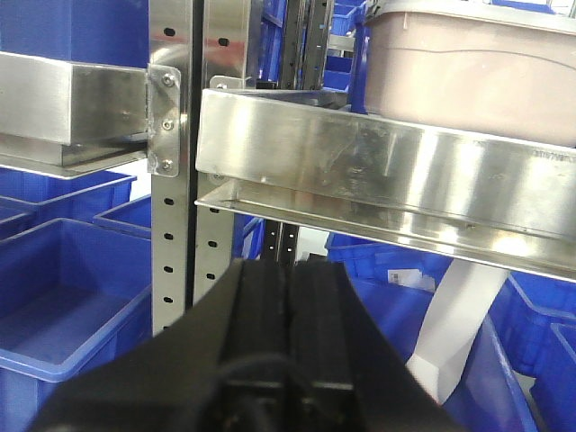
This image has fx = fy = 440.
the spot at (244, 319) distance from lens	85 mm
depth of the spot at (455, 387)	863 mm
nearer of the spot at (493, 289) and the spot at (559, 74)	The spot at (559, 74)
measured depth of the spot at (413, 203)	342 mm
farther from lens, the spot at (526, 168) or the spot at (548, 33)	The spot at (548, 33)
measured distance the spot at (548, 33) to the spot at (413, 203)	291 mm
